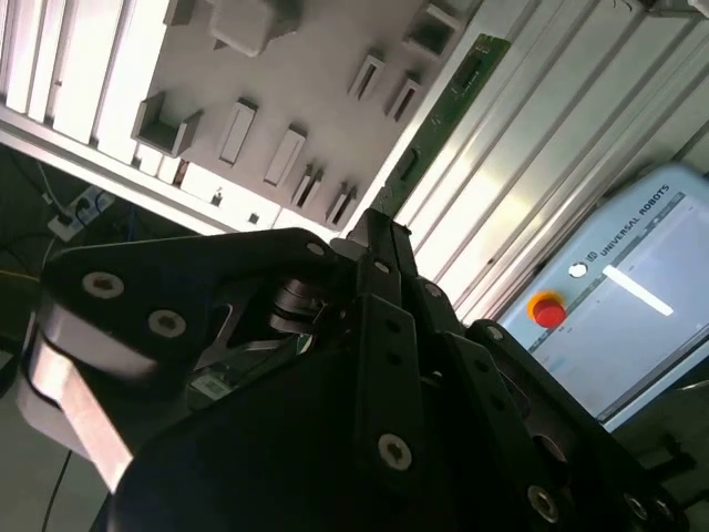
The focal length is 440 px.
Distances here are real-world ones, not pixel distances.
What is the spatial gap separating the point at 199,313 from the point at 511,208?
1.317 ft

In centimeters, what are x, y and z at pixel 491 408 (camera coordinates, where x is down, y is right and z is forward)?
(2.8, 2.6, 8.4)

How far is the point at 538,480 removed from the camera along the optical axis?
71 millimetres

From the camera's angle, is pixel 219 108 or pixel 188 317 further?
pixel 219 108

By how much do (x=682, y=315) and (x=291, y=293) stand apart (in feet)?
1.665

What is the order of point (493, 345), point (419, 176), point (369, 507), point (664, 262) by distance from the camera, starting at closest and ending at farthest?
point (369, 507)
point (493, 345)
point (419, 176)
point (664, 262)

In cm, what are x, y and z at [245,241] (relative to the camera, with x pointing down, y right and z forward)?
(-0.5, -2.6, 10.5)

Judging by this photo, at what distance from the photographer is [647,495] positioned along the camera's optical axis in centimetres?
8.6

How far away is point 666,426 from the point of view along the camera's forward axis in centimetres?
181.3

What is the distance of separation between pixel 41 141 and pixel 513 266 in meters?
0.478

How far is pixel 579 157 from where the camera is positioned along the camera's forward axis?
0.404 metres

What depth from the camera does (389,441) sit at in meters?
0.067

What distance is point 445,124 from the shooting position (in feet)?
0.565

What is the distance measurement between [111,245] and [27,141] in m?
0.419

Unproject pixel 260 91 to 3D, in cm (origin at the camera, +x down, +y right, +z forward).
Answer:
(-14.4, -7.8, 36.9)

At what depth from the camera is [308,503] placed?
0.060 m

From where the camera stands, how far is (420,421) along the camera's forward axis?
74mm

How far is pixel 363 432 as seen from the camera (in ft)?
0.217

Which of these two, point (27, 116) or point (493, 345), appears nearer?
point (493, 345)

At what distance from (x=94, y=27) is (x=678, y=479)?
258.9cm

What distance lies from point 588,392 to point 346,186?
1.250 ft

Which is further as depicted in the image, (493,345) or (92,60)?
(92,60)

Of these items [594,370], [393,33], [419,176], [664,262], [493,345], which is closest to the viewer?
[493,345]
